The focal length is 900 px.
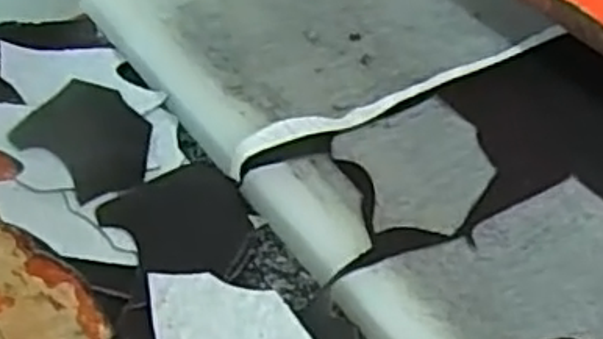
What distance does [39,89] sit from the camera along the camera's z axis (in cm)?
69.8

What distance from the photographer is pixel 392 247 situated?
579mm

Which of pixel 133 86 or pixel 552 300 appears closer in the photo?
pixel 552 300

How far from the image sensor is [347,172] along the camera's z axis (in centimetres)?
62.4

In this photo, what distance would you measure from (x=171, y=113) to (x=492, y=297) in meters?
0.29

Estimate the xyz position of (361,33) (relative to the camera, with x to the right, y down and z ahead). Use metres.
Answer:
(0.049, -0.110, 0.744)

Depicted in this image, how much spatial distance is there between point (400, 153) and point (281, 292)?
0.14 meters

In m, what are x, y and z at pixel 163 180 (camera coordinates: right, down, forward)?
(-0.099, 0.008, 0.647)

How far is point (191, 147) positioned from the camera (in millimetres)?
679

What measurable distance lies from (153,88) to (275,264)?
0.658 feet

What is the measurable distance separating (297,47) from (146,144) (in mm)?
149

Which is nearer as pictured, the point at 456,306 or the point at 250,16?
the point at 456,306

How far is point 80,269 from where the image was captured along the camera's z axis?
1.863ft

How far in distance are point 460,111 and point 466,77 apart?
0.116ft

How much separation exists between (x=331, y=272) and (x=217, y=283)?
0.07m

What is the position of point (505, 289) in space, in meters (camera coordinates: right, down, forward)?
(0.125, 0.074, 0.561)

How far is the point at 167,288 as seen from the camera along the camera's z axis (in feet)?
1.86

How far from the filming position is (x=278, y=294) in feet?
1.91

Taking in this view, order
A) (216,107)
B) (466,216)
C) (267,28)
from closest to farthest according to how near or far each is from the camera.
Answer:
(466,216) → (216,107) → (267,28)

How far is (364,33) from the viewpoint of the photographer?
2.443ft

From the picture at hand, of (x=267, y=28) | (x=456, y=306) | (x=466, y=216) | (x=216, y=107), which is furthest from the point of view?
(x=267, y=28)

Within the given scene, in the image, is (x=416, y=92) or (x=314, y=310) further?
(x=416, y=92)

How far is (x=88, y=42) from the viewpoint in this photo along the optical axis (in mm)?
761
